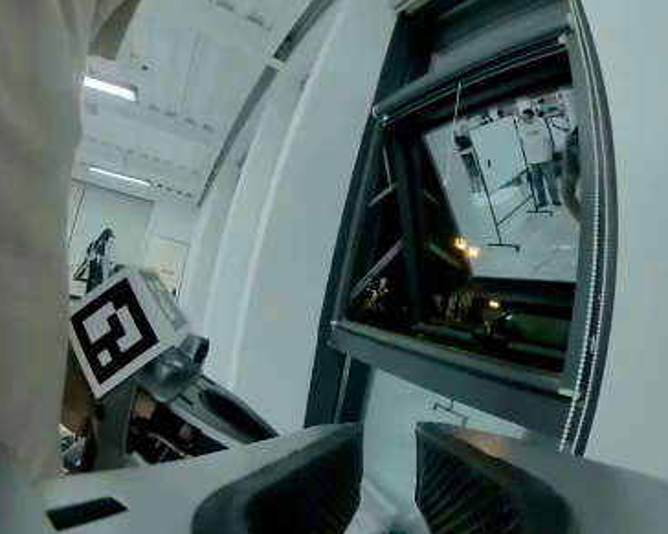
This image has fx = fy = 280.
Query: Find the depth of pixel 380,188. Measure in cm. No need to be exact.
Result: 102 cm
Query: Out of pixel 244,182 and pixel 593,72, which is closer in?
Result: pixel 593,72
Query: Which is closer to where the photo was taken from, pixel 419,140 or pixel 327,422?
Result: pixel 327,422
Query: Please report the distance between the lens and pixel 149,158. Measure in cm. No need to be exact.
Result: 438 cm
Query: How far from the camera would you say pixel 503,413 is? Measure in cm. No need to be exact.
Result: 39 cm
